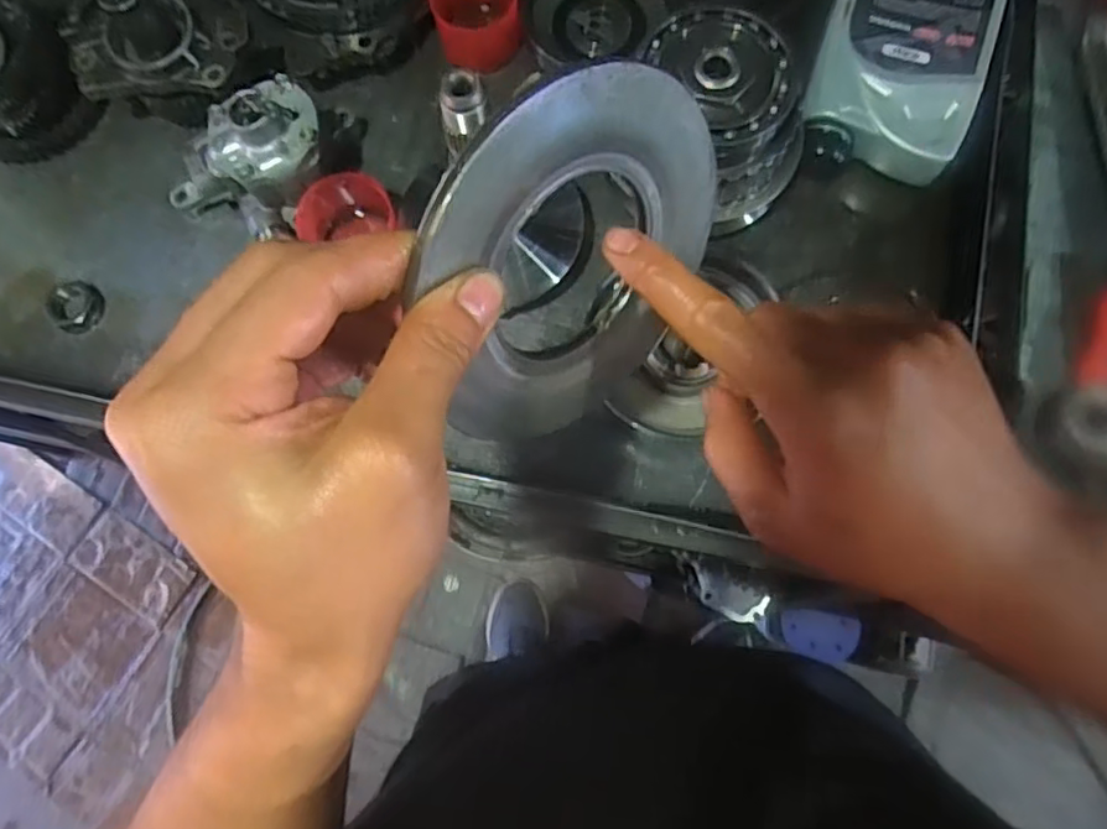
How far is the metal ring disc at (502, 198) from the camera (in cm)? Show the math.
Endpoints: (660, 70), (461, 433)
True size ≈ 13.6 cm
Apparent size = √((660 - 461)² + (433 - 70)²) = 414 px
Focal length ≈ 750 px
Distance from the camera = focal length × true size / apparent size = 750 × 13.6 / 414 = 24.6 cm
